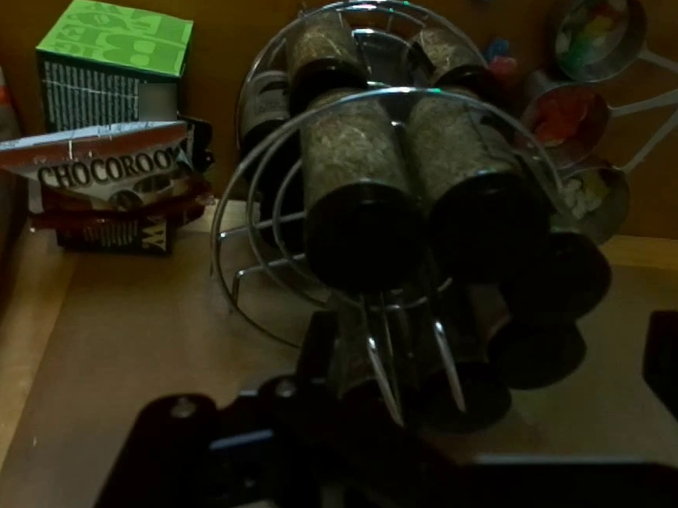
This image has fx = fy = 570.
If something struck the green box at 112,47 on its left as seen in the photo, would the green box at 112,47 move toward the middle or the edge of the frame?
the middle
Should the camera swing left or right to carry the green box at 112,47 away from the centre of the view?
right
